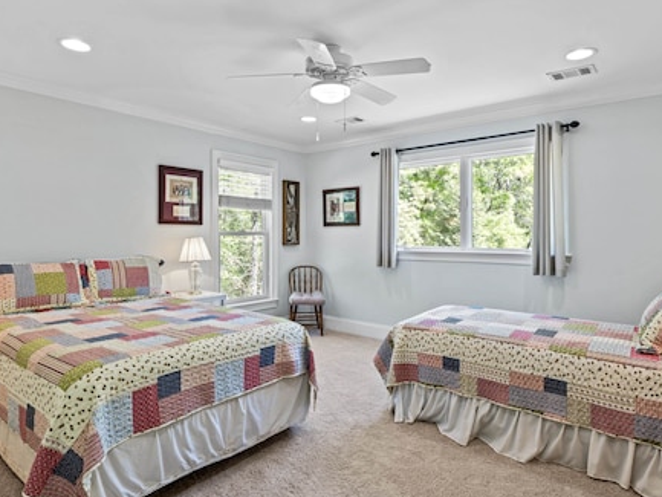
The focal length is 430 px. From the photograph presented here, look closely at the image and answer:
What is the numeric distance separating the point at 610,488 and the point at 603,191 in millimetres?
2467

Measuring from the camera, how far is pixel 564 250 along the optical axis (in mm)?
3859

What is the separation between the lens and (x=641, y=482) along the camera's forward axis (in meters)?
2.15

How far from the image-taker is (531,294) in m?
4.11

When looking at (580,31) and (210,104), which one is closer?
(580,31)

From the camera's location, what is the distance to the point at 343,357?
14.8 feet

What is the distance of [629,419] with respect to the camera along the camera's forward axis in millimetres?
2190

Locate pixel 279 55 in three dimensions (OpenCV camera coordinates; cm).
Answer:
(-35, -131, 296)

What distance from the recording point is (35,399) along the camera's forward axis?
2.02m

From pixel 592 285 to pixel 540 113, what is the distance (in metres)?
1.63

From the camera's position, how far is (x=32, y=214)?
3573 mm

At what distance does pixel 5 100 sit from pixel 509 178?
444 centimetres

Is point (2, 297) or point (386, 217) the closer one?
point (2, 297)

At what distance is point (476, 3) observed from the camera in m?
2.31

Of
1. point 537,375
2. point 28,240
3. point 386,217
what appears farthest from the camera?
point 386,217

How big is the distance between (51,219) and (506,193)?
4170mm

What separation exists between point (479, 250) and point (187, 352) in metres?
3.24

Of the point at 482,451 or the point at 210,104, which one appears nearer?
the point at 482,451

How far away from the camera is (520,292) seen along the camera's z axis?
4.17m

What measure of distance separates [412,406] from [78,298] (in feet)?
8.60

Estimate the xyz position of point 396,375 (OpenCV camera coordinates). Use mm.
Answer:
(465, 889, 3041)

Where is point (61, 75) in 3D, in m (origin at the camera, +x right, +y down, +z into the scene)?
(-2.08, -1.34, 3.39)

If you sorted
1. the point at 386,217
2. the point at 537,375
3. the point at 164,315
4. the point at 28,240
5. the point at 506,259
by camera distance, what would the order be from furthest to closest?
the point at 386,217 → the point at 506,259 → the point at 28,240 → the point at 164,315 → the point at 537,375
